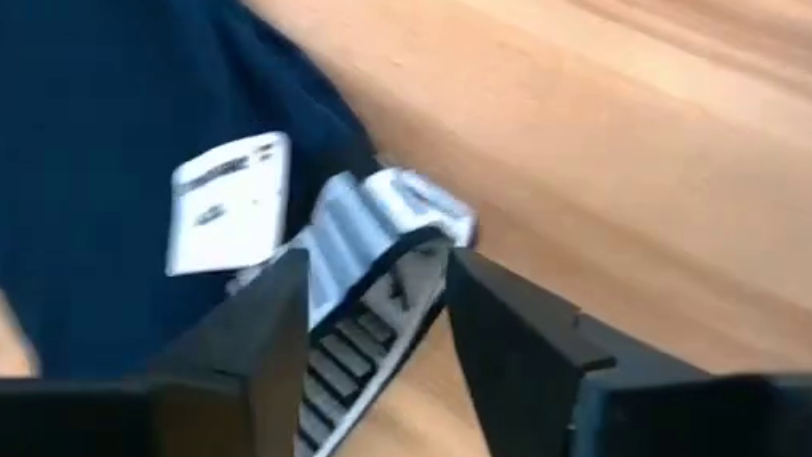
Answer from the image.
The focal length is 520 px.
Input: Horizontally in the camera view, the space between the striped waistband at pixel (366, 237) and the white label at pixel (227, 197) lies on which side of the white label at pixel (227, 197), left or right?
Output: right
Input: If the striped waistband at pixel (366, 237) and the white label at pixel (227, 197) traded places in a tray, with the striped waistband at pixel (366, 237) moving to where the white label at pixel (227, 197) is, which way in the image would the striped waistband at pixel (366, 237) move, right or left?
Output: left
